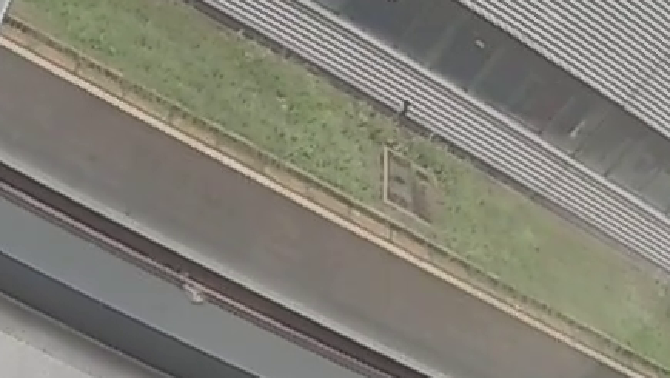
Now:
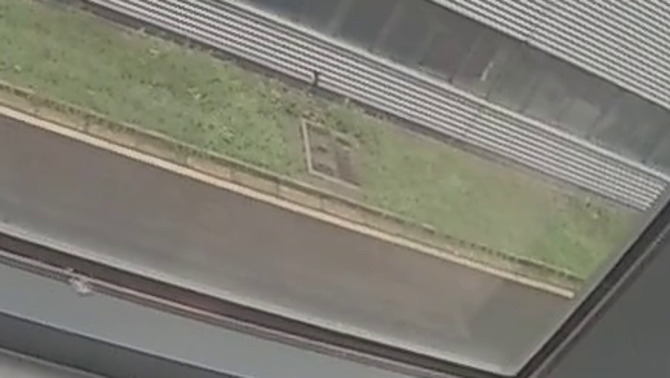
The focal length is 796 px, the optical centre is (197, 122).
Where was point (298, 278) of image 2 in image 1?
[414, 322]
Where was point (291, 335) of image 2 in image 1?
out of view
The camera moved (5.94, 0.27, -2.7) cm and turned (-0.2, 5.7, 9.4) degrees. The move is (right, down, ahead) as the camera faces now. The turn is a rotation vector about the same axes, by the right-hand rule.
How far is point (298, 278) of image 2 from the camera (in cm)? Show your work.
Same point in image 1: (414, 322)
Lens distortion: too large to triangulate
Depth ~ 74.4 cm
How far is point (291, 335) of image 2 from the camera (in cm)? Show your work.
Same point in image 1: out of view, so can't triangulate
Depth ~ 76.7 cm
